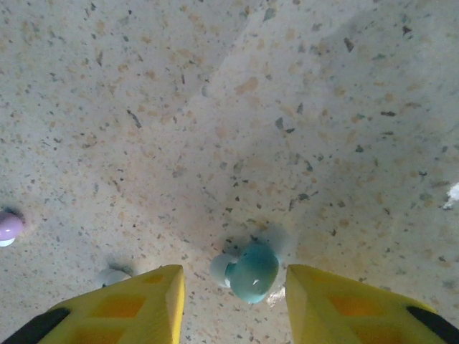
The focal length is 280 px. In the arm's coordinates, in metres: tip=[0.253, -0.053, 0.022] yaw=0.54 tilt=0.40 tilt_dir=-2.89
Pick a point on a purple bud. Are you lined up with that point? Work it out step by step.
Purple bud: at (8, 226)
Spot straight below the gripper: (236, 276)
Error right in the image ≈ -0.133 m
Error up in the image ≈ -0.012 m (as if seen from straight overhead; perspective puts the point's pixel above the landing spot)
Image right, in the arm's axes = (cos(yaw), sin(yaw)) = (cos(0.54), sin(0.54)) = (0.858, 0.514)
Image up, in the arm's axes = (-sin(yaw), cos(yaw)) = (-0.514, 0.858)
Move = error right * image right + error up * image up = -0.133 * (0.858, 0.514) + (-0.012) * (-0.514, 0.858) = (-0.108, -0.079) m
Goal = tip + move = (0.253, -0.053) + (-0.108, -0.079) = (0.145, -0.132) m
Length of the move = sqrt((-0.108)^2 + (-0.079)^2) = 0.134 m
Lined up (within 0.02 m)? 0.134 >= 0.02, so no
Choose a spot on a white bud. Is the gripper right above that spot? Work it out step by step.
White bud: at (113, 275)
Spot straight below the gripper: (236, 276)
Error right in the image ≈ -0.068 m
Error up in the image ≈ -0.028 m
Image right, in the arm's axes = (cos(yaw), sin(yaw)) = (cos(0.54), sin(0.54)) = (0.858, 0.514)
Image up, in the arm's axes = (-sin(yaw), cos(yaw)) = (-0.514, 0.858)
Move = error right * image right + error up * image up = -0.068 * (0.858, 0.514) + (-0.028) * (-0.514, 0.858) = (-0.044, -0.059) m
Goal = tip + move = (0.253, -0.053) + (-0.044, -0.059) = (0.209, -0.112) m
Length of the move = sqrt((-0.044)^2 + (-0.059)^2) = 0.074 m
Lined up (within 0.02 m)? 0.074 >= 0.02, so no
